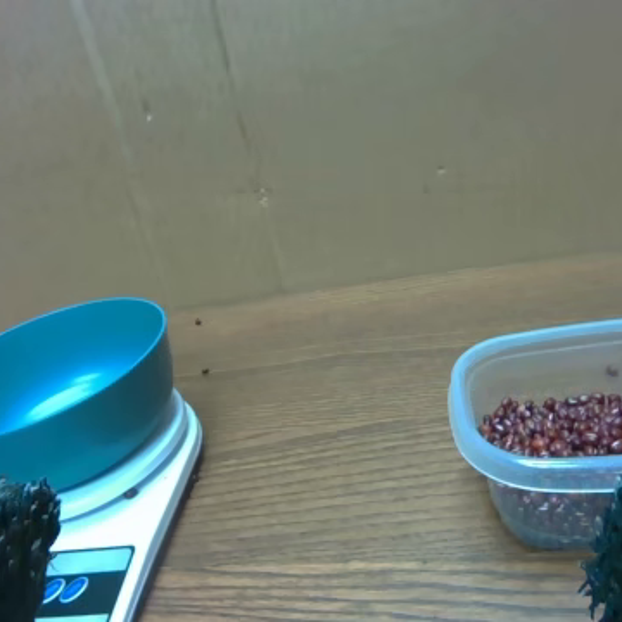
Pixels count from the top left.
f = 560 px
How far laterally do the gripper fingers have to travel to be aligned with the blue bowl located at (44, 396), in centimeters? Round it. Answer: The side-to-side move that centers the gripper on the blue bowl located at (44, 396) is 23 centimeters left.
left shift needed to align gripper with the white scale located at (145, 484)? Return a boolean. Answer: True
Does the TCP fall short of the white scale located at (145, 484) after 10 centimeters along its heading? Return a boolean. Answer: True
Moving forward 10 centimeters along where it's aimed, does the hand stay short of the blue bowl located at (44, 396)? Return a boolean. Answer: True
